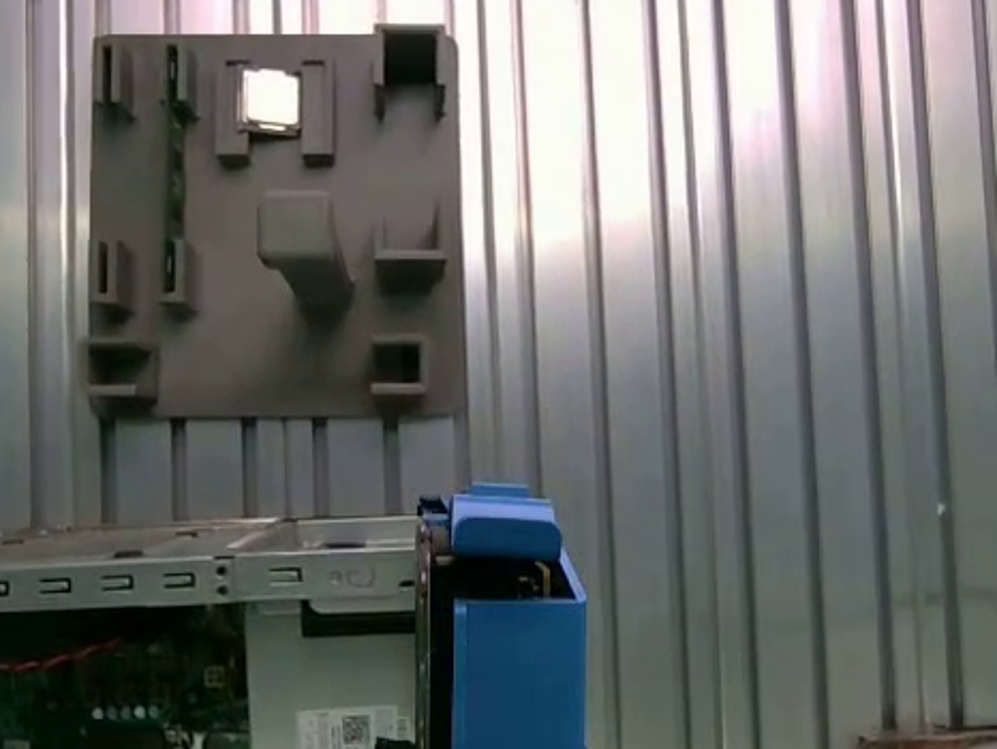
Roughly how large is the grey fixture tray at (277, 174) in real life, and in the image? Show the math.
Physical size ≈ 21.3 cm
Edges: (266, 36), (275, 415)
Apparent size = √((275 − 266)² + (415 − 36)²) = 379 px
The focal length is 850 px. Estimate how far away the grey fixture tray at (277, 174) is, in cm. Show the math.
Depth = focal length × physical size ÷ apparent size = 850 × 21.3 ÷ 379 = 47.8 cm
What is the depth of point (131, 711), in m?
0.443
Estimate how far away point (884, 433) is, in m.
0.483
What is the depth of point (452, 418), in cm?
47.6
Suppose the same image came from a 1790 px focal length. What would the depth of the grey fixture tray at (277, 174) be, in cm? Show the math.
Depth = focal length × physical size ÷ apparent size = 1790 × 21.3 ÷ 379 = 100.6 cm
